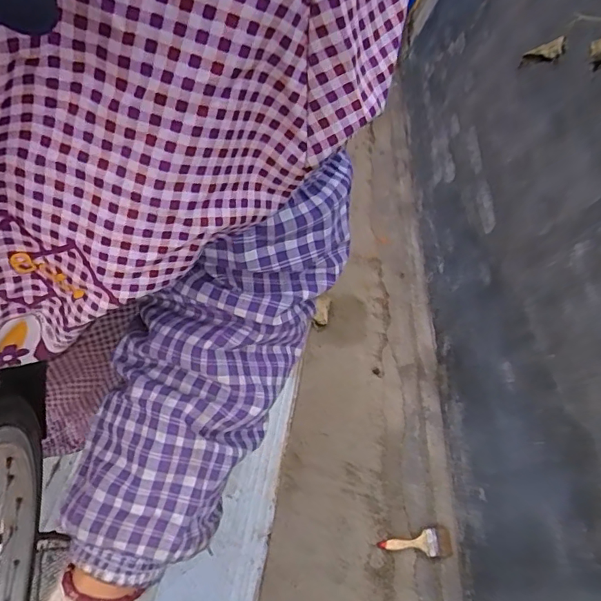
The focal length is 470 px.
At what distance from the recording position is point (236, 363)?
0.314m

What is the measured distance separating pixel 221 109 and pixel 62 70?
5.7 centimetres

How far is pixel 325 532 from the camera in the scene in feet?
3.979

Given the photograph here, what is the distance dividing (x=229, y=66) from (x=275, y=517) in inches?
47.56

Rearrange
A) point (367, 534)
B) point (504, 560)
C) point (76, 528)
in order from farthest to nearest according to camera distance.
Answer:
1. point (367, 534)
2. point (504, 560)
3. point (76, 528)

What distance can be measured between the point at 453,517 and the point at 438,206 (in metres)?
1.028

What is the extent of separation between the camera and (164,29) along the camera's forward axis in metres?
0.164

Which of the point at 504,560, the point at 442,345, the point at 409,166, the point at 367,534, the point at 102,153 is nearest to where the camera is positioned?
the point at 102,153

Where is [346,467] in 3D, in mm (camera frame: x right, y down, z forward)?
(129, 470, 1330)

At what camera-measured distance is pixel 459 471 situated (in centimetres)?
129.7

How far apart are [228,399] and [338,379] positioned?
119.7cm

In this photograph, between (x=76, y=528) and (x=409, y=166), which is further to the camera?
(x=409, y=166)

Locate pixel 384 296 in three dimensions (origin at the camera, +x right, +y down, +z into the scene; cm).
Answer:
(29.9, -1.5, 169.9)

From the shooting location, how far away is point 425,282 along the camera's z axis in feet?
5.435

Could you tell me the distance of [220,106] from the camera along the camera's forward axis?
0.182 meters

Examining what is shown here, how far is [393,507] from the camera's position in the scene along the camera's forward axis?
1316 millimetres

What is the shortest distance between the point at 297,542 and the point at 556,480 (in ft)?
2.028

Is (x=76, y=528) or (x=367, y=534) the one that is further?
(x=367, y=534)

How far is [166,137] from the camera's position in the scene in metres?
0.181

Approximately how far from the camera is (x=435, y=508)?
1284 mm

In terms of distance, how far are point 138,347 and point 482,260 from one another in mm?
1248

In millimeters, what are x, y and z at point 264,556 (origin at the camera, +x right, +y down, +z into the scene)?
(-86, 614, 1138)

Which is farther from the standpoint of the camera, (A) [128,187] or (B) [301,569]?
(B) [301,569]
